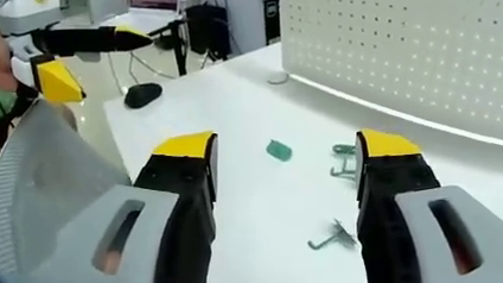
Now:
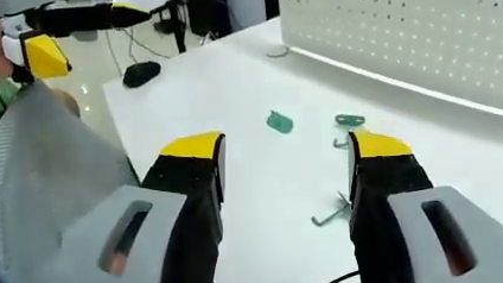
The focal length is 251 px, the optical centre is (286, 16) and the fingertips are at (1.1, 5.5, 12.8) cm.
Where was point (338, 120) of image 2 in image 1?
[336, 150]
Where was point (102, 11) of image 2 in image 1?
[106, 34]
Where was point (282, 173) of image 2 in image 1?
[281, 199]
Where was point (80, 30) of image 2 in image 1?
[84, 51]
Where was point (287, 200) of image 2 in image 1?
[285, 224]
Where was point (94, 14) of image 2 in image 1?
[98, 37]
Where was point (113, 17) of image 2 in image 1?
[116, 40]
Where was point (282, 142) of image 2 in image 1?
[281, 170]
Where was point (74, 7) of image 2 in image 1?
[78, 29]
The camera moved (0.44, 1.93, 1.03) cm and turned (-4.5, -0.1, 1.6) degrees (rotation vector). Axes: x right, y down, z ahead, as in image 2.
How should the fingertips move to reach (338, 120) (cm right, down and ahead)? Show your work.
Same point in image 1: (336, 150)
Lens distortion: too large to triangulate
Depth by eye ≈ 33.8 cm
Right of the camera ≈ 7.6 cm
Down from the camera ≈ 15.1 cm
From the fingertips = (right, down, depth) − fingertips = (7.6, 15.1, 33.8) − (1.1, 5.5, 12.8) = (6.5, 9.6, 21.0) cm
Between the fingers? no
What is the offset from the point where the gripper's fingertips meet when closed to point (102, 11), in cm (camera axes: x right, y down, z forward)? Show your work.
Same point in image 1: (106, 34)
Lens distortion: too large to triangulate
Depth by eye ≈ 21.8 cm
Right of the camera ≈ -19.8 cm
Down from the camera ≈ -0.6 cm
From the fingertips = (right, down, depth) − fingertips = (-19.8, -0.6, 21.8) − (1.1, 5.5, 12.8) = (-20.9, -6.1, 9.0) cm
Between the fingers? no
